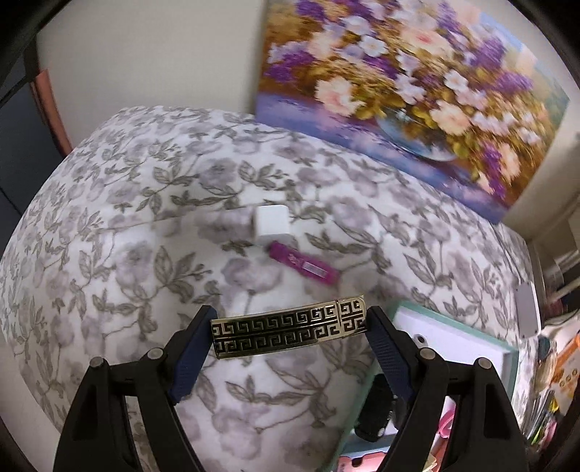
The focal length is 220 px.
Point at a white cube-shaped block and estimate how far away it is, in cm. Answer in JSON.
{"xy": [270, 218], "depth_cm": 25.7}
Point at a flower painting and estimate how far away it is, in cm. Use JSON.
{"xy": [427, 87], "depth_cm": 23.8}
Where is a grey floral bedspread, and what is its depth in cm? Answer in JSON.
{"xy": [136, 233], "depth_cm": 24.9}
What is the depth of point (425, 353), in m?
0.069
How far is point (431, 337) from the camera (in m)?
0.225
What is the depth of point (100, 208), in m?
0.269
